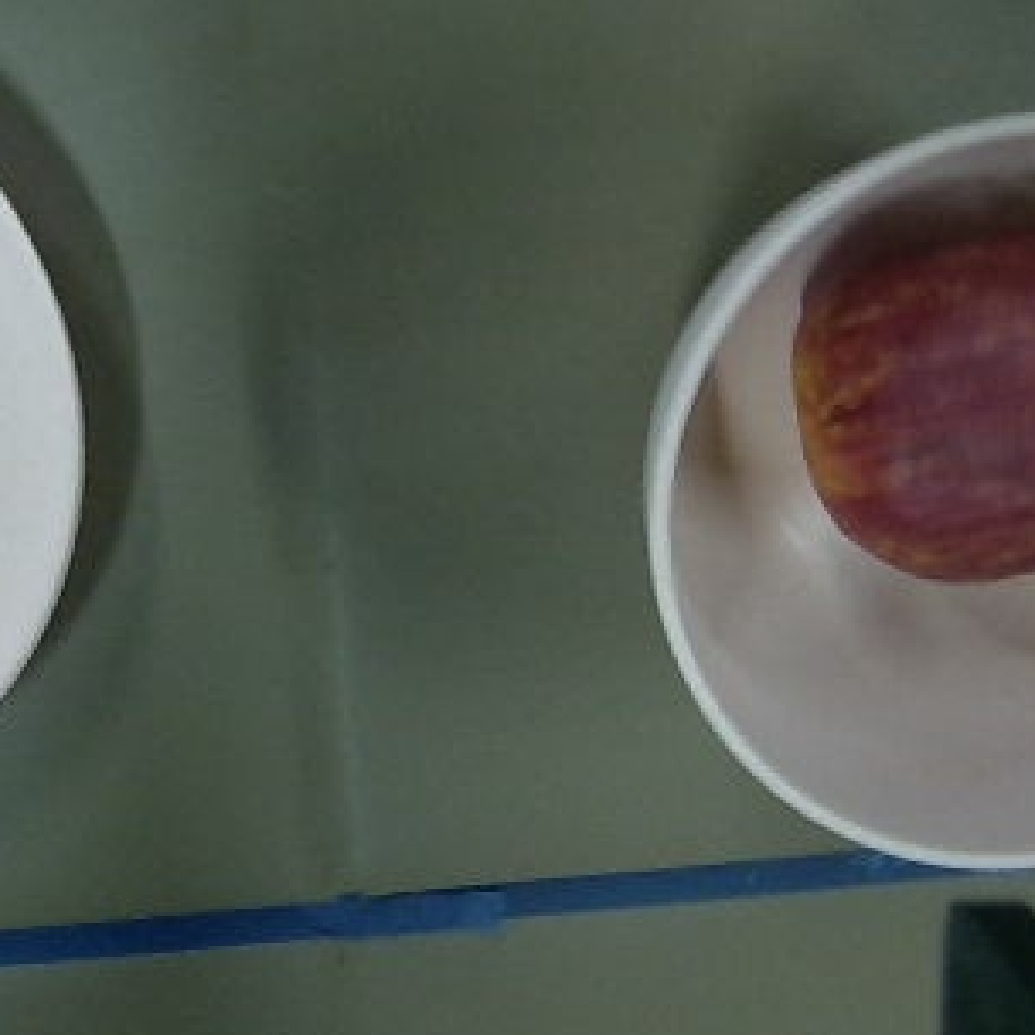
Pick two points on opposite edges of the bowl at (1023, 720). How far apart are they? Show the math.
Physical span ≈ 15.2 cm
Edge pixels: (1026, 117), (1026, 866)
Span in the image = 866 - 117 = 749 px
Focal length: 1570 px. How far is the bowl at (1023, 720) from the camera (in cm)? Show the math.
Depth = focal length · physical span / span in the image = 1570 · 15.2 / 749 = 31.9 cm
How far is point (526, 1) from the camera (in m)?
0.35
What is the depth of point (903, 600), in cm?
37.5
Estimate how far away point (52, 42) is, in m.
0.34
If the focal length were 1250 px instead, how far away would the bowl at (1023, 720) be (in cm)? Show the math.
Depth = focal length · physical span / span in the image = 1250 · 15.2 / 749 = 25.4 cm
